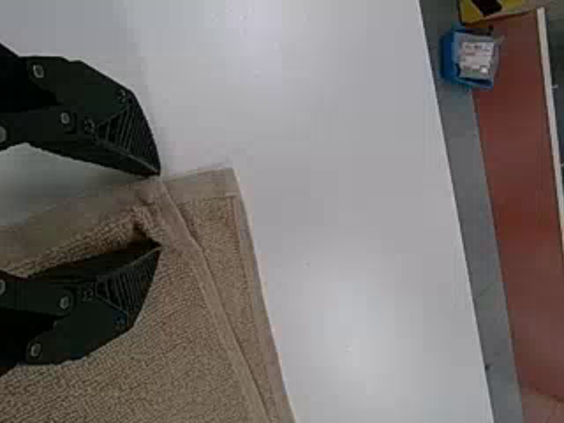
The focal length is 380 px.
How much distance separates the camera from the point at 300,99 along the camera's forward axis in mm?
259

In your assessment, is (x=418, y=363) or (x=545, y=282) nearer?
(x=418, y=363)

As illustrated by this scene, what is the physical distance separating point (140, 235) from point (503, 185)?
229.2cm

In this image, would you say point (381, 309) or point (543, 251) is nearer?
point (381, 309)

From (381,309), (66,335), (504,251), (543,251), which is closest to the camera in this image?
(66,335)

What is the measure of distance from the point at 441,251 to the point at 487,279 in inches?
76.01

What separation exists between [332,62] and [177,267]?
7.02 inches

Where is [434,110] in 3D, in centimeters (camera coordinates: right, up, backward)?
(13.9, 9.2, -34.3)

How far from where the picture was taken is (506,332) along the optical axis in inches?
84.77

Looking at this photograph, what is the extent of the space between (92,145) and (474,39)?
6.223ft

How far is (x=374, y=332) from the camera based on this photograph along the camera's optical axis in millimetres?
310

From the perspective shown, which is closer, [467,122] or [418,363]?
[418,363]

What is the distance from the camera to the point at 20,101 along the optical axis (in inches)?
4.90

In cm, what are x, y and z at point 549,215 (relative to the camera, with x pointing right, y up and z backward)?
(173.7, -2.9, -242.9)

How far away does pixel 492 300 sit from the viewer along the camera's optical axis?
204.8 cm

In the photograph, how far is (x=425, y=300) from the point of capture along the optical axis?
347mm

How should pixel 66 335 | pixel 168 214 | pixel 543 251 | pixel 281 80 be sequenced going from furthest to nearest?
1. pixel 543 251
2. pixel 281 80
3. pixel 168 214
4. pixel 66 335

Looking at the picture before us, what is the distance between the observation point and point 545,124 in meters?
2.368

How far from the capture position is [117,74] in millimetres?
195

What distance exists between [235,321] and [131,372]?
0.062m

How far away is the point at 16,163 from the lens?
172 millimetres

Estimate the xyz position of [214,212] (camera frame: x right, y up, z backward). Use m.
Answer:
(-0.039, 0.000, -0.221)

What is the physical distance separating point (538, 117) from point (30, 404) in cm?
281.5
